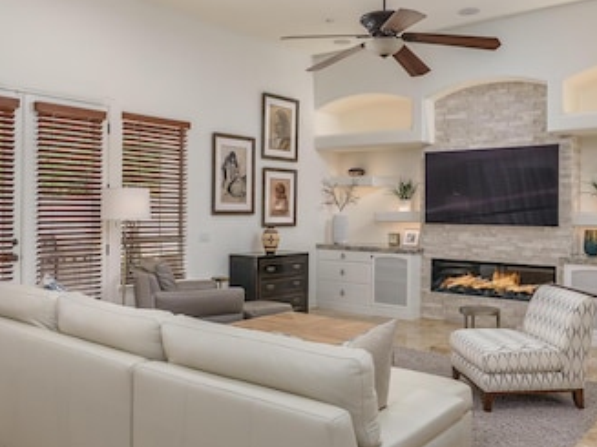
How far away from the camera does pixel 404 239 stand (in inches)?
304

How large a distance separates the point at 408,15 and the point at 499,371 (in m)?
2.43

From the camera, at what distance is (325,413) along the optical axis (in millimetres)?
1818

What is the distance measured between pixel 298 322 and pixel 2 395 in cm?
219

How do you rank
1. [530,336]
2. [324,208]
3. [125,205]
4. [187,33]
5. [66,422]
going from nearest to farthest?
1. [66,422]
2. [530,336]
3. [125,205]
4. [187,33]
5. [324,208]

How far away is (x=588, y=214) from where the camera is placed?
597 centimetres

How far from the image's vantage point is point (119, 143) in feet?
18.5

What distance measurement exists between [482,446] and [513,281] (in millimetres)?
3577

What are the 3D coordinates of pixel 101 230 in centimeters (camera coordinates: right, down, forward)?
(-188, 7, 551)

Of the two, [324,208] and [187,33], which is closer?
[187,33]

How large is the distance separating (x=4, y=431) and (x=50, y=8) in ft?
12.2

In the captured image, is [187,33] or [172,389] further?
[187,33]

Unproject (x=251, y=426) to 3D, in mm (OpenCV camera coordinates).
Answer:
(-157, 664, 1925)

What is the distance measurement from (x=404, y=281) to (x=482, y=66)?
2687 mm

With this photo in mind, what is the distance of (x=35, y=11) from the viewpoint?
4974 mm

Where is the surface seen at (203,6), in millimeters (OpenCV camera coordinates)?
(-997, -2276, 6001)

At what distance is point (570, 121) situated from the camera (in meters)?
5.90

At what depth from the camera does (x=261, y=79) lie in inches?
285

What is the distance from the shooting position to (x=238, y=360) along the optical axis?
2.11 metres

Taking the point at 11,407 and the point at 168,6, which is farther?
the point at 168,6

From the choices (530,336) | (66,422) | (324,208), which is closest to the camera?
(66,422)

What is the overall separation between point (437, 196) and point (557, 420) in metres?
3.65

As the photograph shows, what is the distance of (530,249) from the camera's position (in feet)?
21.1
